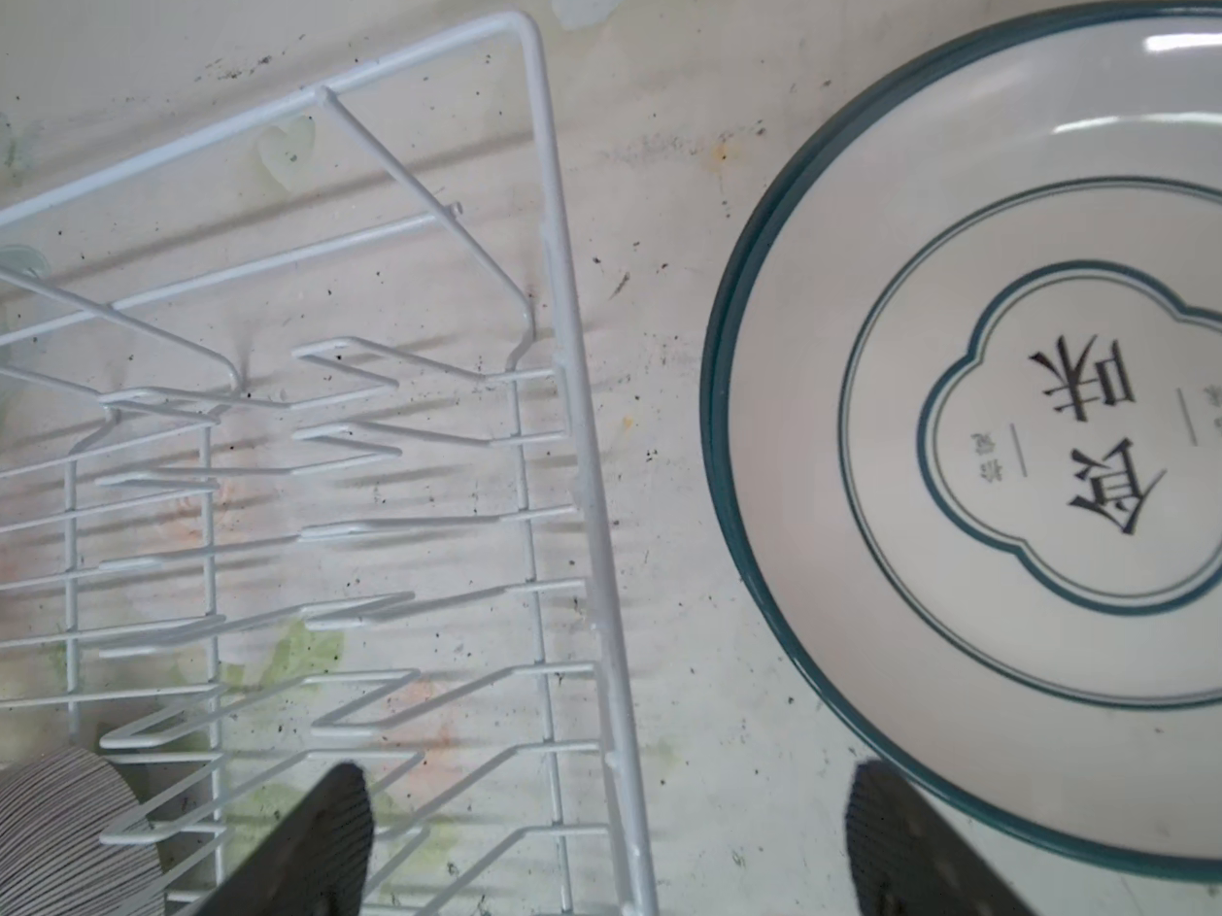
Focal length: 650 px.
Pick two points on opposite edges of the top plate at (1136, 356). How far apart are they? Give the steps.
Actual span ~ 19.7 cm
Opposite edges: (1131, 3), (1131, 866)
Apparent span = 866 - 3 = 863 px
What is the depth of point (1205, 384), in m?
0.17
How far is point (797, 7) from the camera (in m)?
0.24
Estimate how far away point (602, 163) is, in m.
0.26
